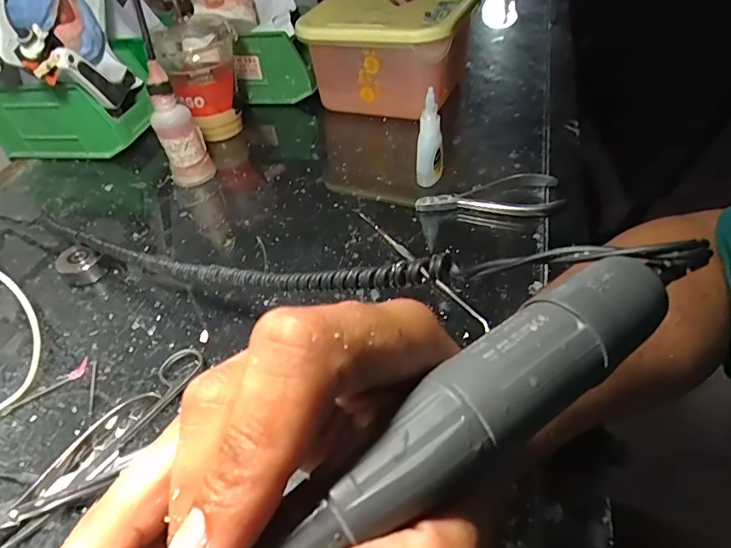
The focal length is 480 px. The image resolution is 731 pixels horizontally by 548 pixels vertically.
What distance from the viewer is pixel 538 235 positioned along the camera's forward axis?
0.387 m

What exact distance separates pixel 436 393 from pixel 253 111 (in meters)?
0.603

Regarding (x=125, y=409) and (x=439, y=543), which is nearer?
(x=439, y=543)

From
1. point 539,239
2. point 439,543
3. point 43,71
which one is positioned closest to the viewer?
point 439,543

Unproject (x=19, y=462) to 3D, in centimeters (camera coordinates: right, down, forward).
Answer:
(-20.7, 11.3, 29.0)

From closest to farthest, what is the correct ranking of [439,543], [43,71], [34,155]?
[439,543], [43,71], [34,155]

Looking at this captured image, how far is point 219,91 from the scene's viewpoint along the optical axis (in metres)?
0.536

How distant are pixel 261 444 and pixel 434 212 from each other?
0.354 metres

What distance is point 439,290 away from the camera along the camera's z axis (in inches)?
13.87

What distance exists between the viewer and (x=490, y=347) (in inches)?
4.75

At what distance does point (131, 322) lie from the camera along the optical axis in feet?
1.204

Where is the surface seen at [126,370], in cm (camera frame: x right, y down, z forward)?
(-16.5, 6.7, 33.3)

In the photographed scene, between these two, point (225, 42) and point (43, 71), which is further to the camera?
point (225, 42)

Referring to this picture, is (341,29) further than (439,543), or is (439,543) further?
(341,29)

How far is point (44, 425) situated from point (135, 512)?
25.6 cm

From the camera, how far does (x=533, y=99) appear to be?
563 millimetres

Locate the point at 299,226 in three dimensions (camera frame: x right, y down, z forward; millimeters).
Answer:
(-58, -42, 427)

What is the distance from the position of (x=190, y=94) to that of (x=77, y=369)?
1.059 feet

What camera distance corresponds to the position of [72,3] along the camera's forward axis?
0.519 metres

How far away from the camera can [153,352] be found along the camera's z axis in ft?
1.123

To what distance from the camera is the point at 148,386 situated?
32.1 cm

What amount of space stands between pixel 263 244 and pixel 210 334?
102 millimetres

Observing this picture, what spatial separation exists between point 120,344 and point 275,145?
1.336ft
